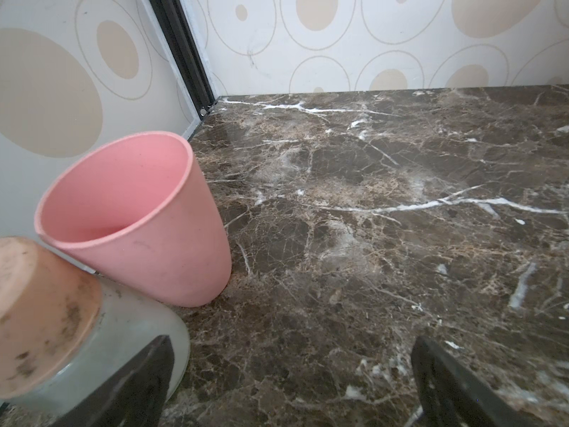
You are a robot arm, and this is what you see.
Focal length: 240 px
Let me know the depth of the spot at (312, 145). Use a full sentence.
The estimated depth of the spot at (312, 145) from the camera is 0.292 m.
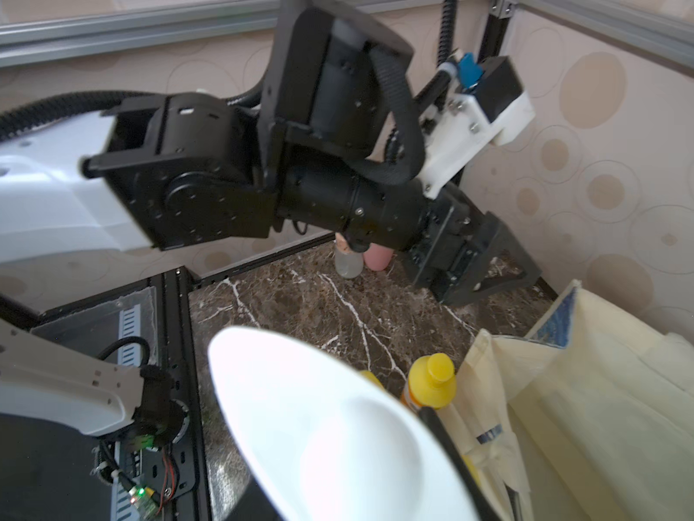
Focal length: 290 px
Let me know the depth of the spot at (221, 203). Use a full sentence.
The estimated depth of the spot at (221, 203) from the camera is 0.162 m.
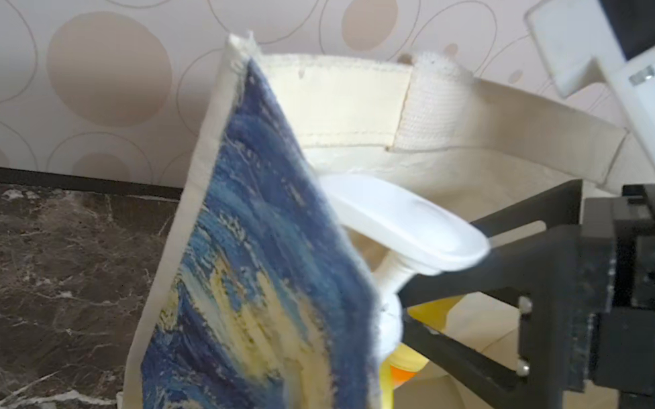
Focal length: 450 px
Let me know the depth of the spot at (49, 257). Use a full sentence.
The estimated depth of the spot at (49, 257) from the camera is 0.377 m.
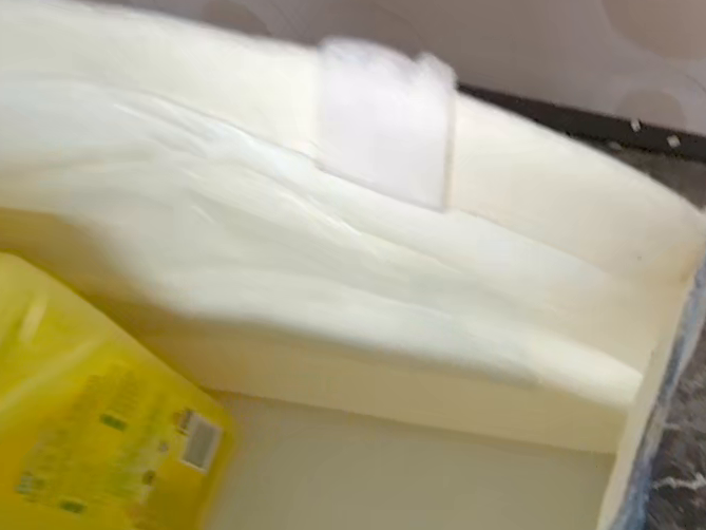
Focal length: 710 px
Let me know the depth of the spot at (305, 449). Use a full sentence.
The estimated depth of the spot at (305, 449) from the camera is 0.445 m.
